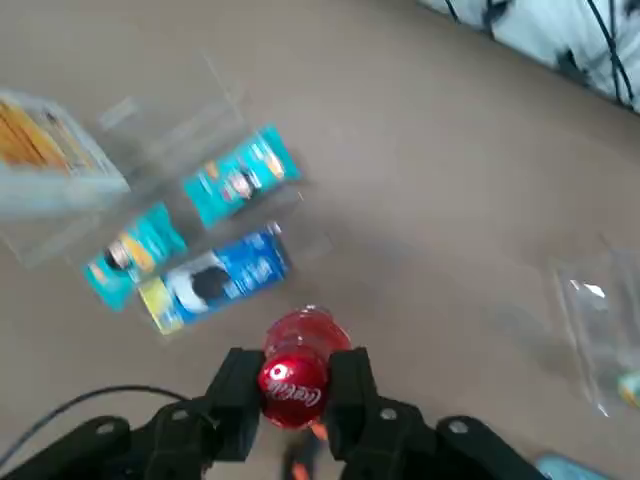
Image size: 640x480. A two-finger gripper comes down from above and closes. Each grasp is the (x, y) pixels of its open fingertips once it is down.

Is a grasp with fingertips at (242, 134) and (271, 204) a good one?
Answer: Yes

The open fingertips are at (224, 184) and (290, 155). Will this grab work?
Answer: No

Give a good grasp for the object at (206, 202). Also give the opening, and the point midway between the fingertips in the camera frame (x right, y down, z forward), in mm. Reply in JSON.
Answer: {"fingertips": [[225, 149], [260, 206]], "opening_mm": 74, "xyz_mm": [-91, -75, 442]}

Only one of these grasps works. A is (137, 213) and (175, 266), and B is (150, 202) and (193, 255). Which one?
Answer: A

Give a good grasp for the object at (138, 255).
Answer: [[123, 230], [162, 275]]

